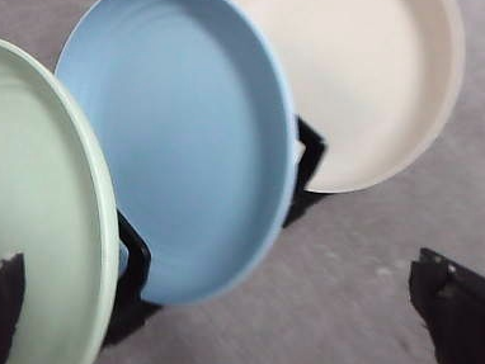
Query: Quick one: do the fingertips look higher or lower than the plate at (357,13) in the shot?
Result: Lower.
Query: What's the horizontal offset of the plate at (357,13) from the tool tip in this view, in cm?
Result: Right by 10.9cm.
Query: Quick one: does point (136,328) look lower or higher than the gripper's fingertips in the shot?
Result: Lower.
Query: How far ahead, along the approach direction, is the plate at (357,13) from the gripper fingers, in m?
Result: Approximately 0.360m.
